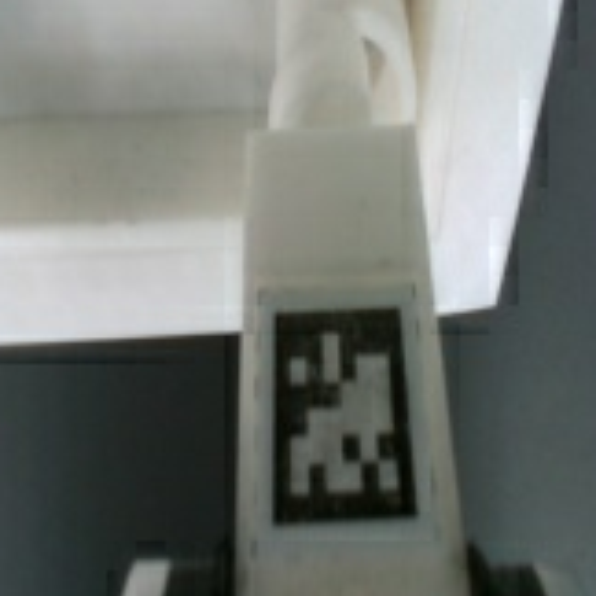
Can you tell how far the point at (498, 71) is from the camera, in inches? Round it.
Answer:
The camera is 5 in from the point at (498, 71).
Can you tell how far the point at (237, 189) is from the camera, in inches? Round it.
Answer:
The camera is 6 in from the point at (237, 189).
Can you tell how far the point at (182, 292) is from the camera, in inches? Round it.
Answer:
The camera is 7 in from the point at (182, 292).
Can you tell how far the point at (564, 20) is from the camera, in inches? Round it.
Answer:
The camera is 6 in from the point at (564, 20).
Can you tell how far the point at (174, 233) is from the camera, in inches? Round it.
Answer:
The camera is 6 in from the point at (174, 233).
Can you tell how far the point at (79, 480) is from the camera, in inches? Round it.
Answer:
The camera is 10 in from the point at (79, 480).
